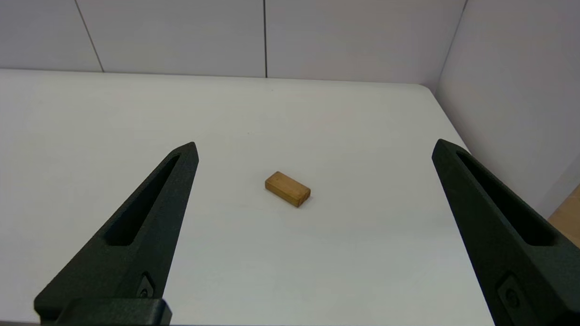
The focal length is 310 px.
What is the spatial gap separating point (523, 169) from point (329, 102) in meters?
0.354

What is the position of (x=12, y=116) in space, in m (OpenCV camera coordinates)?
(-0.537, -0.090, 0.581)

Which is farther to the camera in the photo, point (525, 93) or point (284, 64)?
point (284, 64)

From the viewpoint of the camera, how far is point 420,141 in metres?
0.544

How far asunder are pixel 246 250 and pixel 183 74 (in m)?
0.508

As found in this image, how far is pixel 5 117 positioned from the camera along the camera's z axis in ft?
1.894

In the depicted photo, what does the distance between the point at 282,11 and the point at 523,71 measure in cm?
42.8

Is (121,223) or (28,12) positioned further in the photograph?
(28,12)

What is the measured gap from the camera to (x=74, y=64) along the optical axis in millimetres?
705

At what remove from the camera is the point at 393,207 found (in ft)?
1.383

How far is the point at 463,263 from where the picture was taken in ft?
1.167

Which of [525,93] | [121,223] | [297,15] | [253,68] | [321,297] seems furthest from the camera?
[253,68]

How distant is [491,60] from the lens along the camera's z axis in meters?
0.514

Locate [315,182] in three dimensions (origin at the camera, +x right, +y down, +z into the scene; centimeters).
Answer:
(3.7, 2.8, 45.7)

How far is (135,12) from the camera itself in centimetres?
62.6

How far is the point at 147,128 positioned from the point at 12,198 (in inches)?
8.59

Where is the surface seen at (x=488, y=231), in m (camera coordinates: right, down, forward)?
(0.057, 0.020, 0.087)

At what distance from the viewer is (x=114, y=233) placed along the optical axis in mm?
79

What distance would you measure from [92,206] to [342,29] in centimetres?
55.2

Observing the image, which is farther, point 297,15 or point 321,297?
point 297,15

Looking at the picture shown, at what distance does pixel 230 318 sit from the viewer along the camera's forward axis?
302 mm

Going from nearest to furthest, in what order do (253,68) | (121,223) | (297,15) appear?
(121,223)
(297,15)
(253,68)

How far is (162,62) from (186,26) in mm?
105
